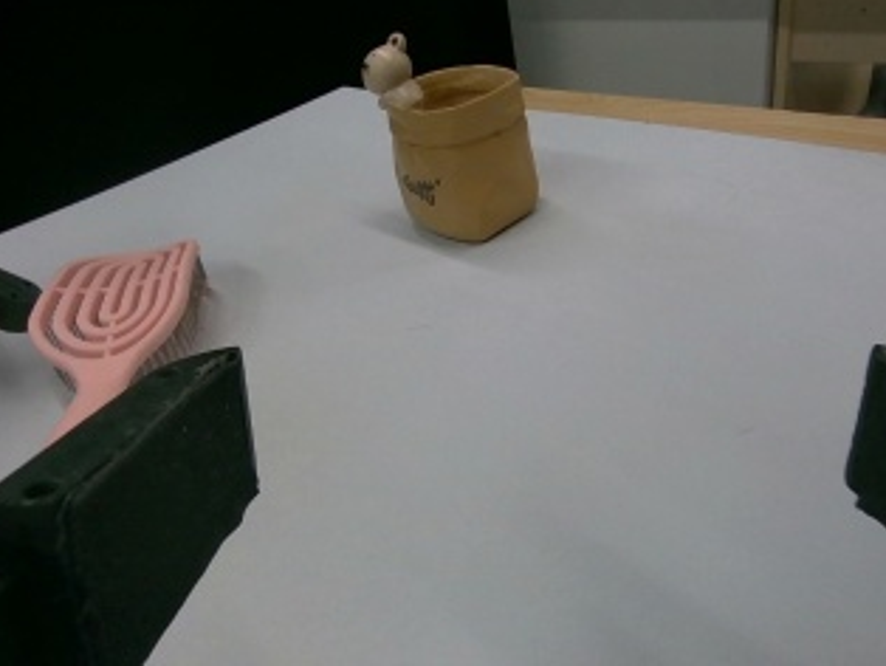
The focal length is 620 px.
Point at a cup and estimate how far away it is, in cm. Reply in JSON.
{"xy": [466, 150], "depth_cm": 31.2}
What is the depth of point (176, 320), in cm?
29.5
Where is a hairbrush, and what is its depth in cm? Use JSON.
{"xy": [117, 309], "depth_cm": 30.0}
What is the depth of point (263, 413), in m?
0.26
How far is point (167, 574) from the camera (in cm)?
7.0
